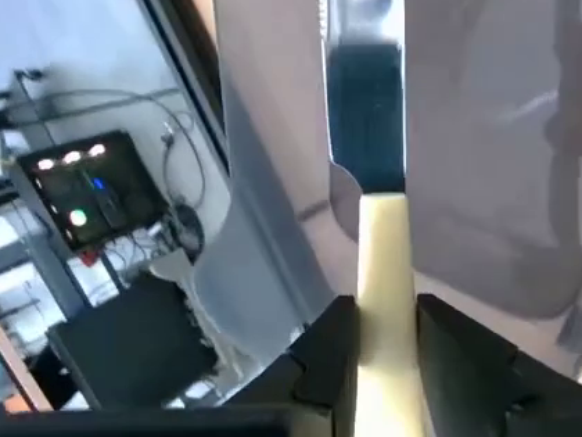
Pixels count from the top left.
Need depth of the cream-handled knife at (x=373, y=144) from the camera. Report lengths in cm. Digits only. 9.7
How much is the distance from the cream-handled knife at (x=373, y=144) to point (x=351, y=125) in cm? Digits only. 0.6
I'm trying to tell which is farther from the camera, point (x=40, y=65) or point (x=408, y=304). point (x=40, y=65)
